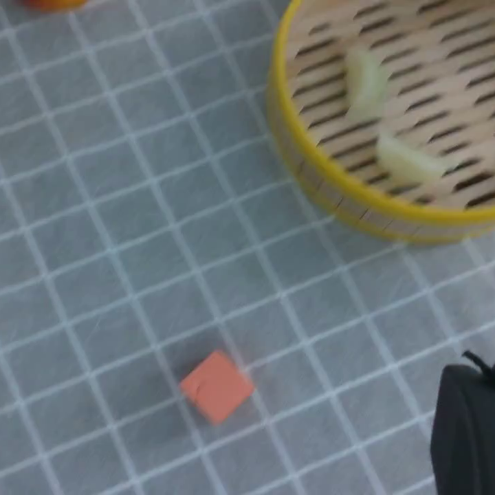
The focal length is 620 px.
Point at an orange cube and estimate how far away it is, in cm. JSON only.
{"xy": [215, 386], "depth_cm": 41.0}
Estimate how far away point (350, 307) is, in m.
0.45
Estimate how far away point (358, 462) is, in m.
0.42
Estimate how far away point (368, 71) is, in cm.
47.3
